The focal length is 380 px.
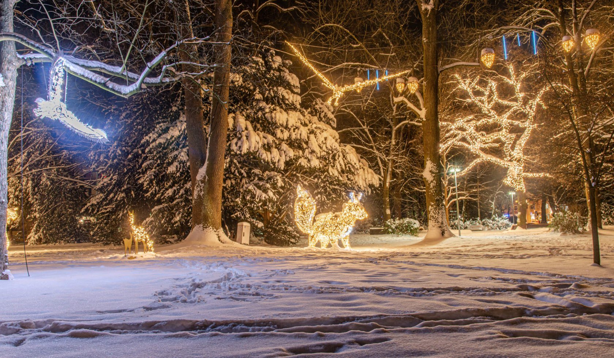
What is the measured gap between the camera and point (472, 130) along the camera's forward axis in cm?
1983

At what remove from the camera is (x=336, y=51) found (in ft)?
69.8

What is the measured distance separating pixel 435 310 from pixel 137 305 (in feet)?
9.75

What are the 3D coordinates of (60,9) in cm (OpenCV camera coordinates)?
(-532, -366, 812)

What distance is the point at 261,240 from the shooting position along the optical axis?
18.9 meters

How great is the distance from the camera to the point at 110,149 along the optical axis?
58.6ft

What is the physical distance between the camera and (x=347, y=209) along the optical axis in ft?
37.6

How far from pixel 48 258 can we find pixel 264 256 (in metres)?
6.73

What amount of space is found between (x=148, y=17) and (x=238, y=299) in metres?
10.8

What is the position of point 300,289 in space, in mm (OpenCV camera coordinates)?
(-74, 1362, 4645)

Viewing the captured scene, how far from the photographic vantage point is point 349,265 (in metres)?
7.25

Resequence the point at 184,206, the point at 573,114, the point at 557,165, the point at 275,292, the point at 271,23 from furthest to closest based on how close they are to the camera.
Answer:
1. the point at 271,23
2. the point at 184,206
3. the point at 557,165
4. the point at 573,114
5. the point at 275,292

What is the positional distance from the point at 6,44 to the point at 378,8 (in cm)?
1634

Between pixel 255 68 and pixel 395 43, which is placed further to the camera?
pixel 395 43

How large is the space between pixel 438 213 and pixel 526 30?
759 cm

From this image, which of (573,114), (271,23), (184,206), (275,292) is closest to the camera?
(275,292)

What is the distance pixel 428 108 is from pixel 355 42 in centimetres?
833

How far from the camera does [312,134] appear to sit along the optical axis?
60.2 feet

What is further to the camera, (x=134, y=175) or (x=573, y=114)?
(x=134, y=175)

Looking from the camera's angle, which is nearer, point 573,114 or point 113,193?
point 573,114

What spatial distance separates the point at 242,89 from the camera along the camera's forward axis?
17125 millimetres

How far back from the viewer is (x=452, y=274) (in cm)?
581

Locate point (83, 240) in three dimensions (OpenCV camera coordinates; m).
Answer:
(-14.72, 4.04, 24.88)
